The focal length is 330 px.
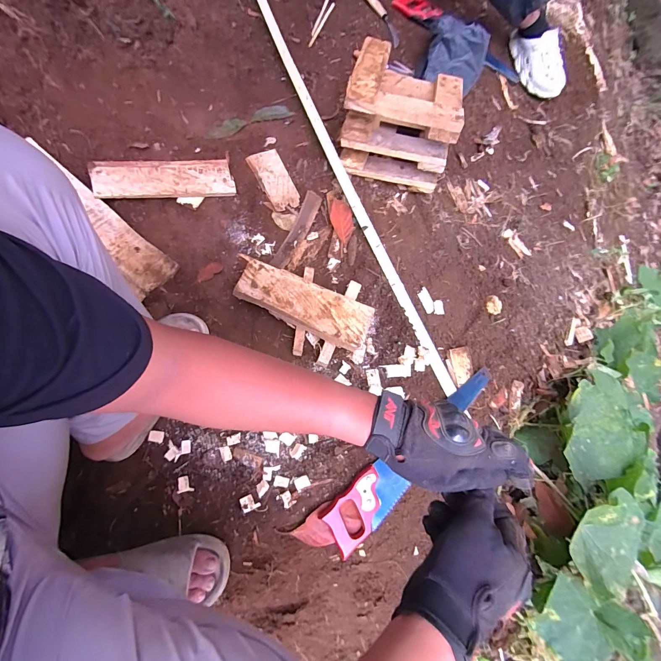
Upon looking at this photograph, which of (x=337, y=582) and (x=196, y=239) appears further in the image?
(x=196, y=239)

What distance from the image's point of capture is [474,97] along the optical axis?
0.966 m

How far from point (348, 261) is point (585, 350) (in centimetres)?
74.1

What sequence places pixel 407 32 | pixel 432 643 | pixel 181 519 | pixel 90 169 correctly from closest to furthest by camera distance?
1. pixel 432 643
2. pixel 181 519
3. pixel 90 169
4. pixel 407 32

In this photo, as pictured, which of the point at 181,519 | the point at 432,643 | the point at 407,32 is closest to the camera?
the point at 432,643

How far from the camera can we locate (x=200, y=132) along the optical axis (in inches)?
31.82

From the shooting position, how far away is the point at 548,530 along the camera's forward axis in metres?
0.697

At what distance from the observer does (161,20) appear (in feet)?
2.538

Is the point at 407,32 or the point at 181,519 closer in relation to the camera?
the point at 181,519

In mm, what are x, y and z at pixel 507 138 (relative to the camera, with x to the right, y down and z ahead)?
(520, -562, 977)

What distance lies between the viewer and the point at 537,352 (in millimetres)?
854

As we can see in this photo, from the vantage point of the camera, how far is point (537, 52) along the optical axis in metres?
1.023

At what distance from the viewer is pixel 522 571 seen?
289 mm

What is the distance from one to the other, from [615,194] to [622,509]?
1.688 meters

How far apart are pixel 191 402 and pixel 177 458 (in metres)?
0.365

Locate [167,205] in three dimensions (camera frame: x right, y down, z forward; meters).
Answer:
(-0.368, -0.282, 0.751)

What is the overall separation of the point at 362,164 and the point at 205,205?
1.267ft

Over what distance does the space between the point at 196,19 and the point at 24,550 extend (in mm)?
1110

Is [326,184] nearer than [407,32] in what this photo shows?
Yes

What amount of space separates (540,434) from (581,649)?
0.365 meters

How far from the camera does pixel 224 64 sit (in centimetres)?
84.4

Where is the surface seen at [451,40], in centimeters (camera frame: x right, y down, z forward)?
(31.4, -75.1, 86.5)

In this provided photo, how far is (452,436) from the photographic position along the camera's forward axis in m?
0.325
